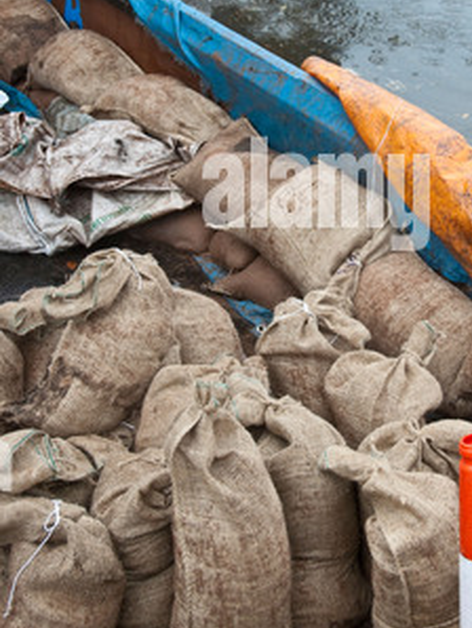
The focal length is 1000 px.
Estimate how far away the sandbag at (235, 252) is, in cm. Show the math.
Opposite edges: (211, 233), (250, 264)
Actual span ≈ 18.3 cm
Span in pixels = √((250 − 211)² + (264 − 233)²) = 50 px
Distance = focal length × actual span / span in pixels = 1000 × 18.3 / 50 = 366.0 cm
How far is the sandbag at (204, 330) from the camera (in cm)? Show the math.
Opposite edges: (189, 289), (189, 364)
Actual span ≈ 22.8 cm
Span in pixels = 364 − 289 = 75 px
Distance = focal length × actual span / span in pixels = 1000 × 22.8 / 75 = 304.0 cm
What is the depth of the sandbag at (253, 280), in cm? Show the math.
Opposite edges: (213, 292), (264, 259)
Actual span ≈ 21.5 cm
Span in pixels = √((264 − 213)² + (292 − 259)²) = 61 px
Distance = focal length × actual span / span in pixels = 1000 × 21.5 / 61 = 352.5 cm
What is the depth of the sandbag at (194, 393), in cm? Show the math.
Opposite edges: (140, 411), (270, 393)
Actual span ≈ 34.3 cm
Span in pixels = √((270 − 140)² + (411 − 393)²) = 131 px
Distance = focal length × actual span / span in pixels = 1000 × 34.3 / 131 = 261.8 cm
